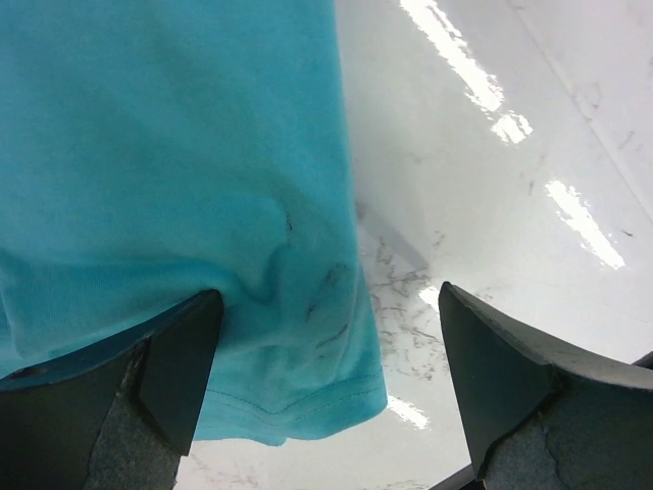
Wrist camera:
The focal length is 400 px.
sensor-to-pixel (146, 330) distance - 100 millimeters
depth at pixel (122, 377) - 80 millimeters
pixel (58, 464)/pixel (217, 276) farther from lens - pixel (217, 276)
